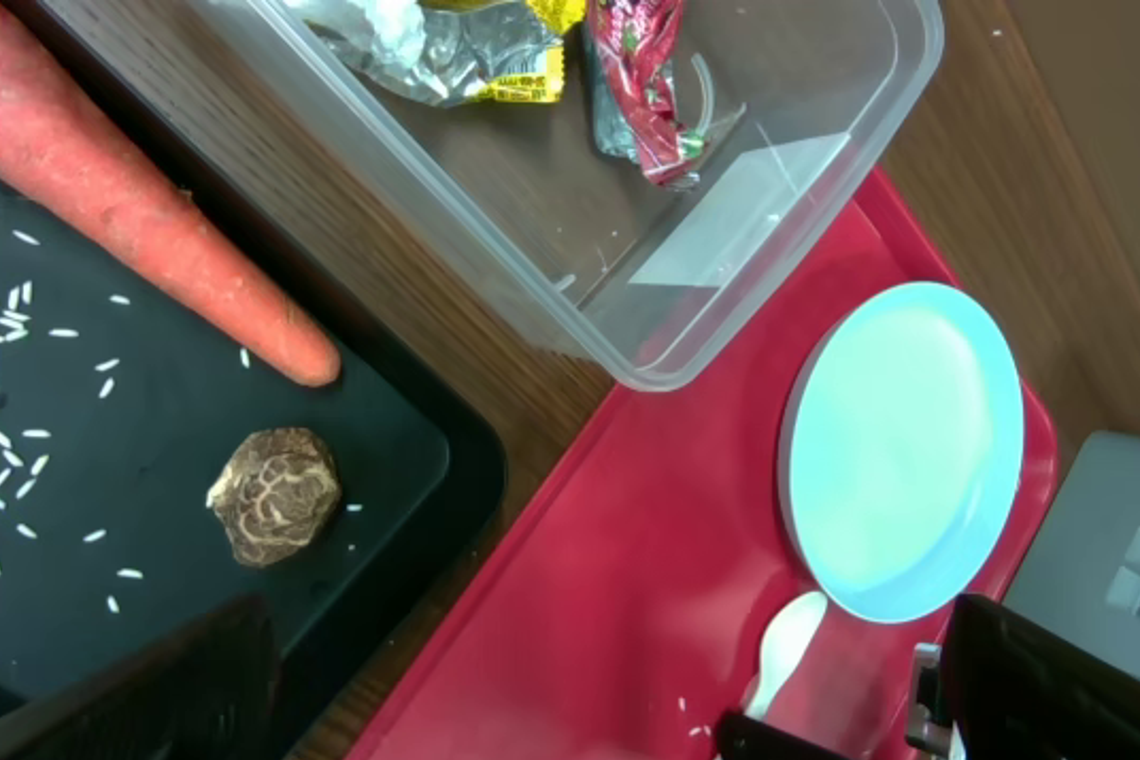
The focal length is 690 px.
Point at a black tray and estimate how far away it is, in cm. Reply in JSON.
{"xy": [413, 443], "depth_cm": 26.6}
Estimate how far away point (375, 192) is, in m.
0.254
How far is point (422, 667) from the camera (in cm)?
27.0
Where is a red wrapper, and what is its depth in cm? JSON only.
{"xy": [626, 43], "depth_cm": 28.0}
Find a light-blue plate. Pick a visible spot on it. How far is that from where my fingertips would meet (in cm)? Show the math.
Where the fingertips would meet: pixel (609, 629), depth ≈ 9.5 cm
Light-blue plate: pixel (904, 418), depth ≈ 39.3 cm
Ahead = object depth - fingertip depth = 39.3 - 9.5 = 29.8 cm
Right of the fingertips ≈ 16.6 cm
Down from the fingertips ≈ -1.5 cm
Straight-line distance = √(ahead² + right² + down²) = √(29.8² + 16.6² + (-1.5)²) = 34.1 cm
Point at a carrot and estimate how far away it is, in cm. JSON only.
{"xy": [22, 124], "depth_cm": 17.8}
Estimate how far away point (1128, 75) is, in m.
0.403
